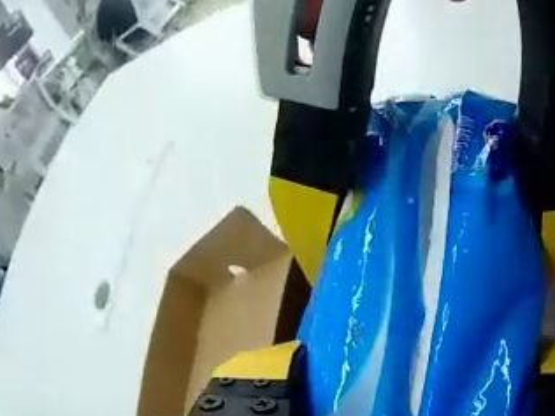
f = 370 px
Q: I want the depth gap: how far behind the blue soft pack seen at 425,320 is the spot at pixel 143,113? Use cm.
A: 61.9 centimetres.
Q: Quick sanity check: the white table seen at 160,162 more than 100 centimetres out from the camera? (yes/no)
A: No.
Q: So how far away from us is the spot at pixel 283,151 in this picture? Use cm.
A: 9.9 centimetres.
